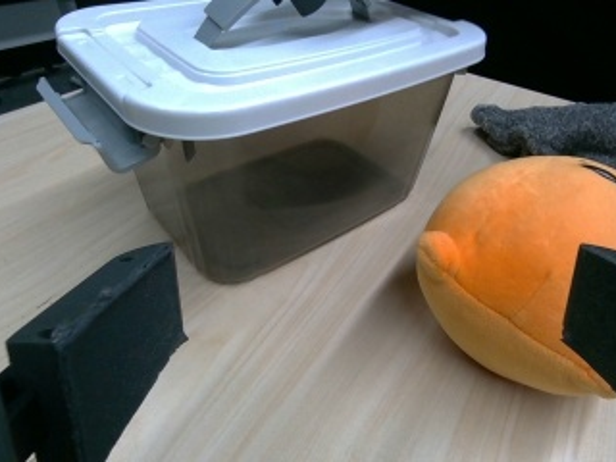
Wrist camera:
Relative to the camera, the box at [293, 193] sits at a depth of 253mm.
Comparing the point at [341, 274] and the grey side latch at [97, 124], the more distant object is the point at [341, 274].
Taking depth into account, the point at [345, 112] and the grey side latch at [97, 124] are 129mm apart.
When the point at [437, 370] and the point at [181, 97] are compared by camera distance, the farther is the point at [437, 370].
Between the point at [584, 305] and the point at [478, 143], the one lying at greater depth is the point at [478, 143].
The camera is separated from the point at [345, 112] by 237mm.
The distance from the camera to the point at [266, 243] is 266mm.
